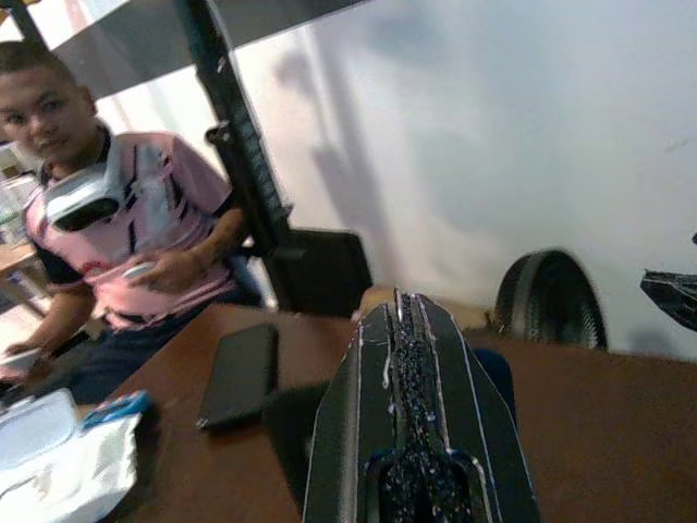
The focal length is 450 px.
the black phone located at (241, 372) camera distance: 20 inches
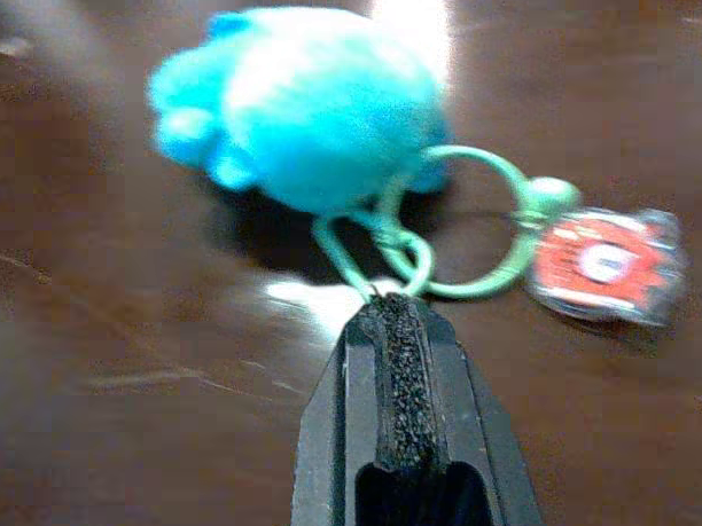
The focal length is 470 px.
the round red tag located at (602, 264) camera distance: 5 inches
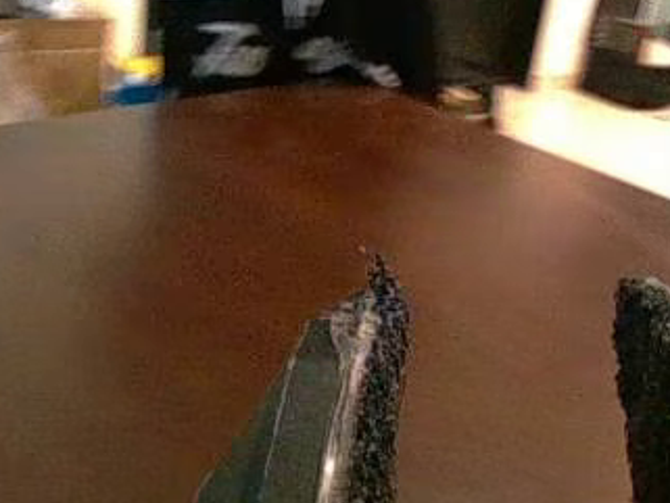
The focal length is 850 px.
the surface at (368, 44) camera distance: 35 inches
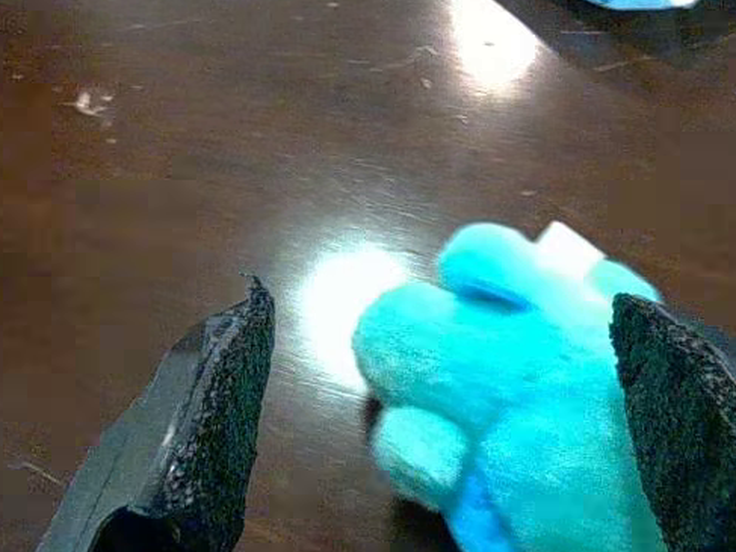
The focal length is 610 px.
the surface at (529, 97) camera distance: 9 inches
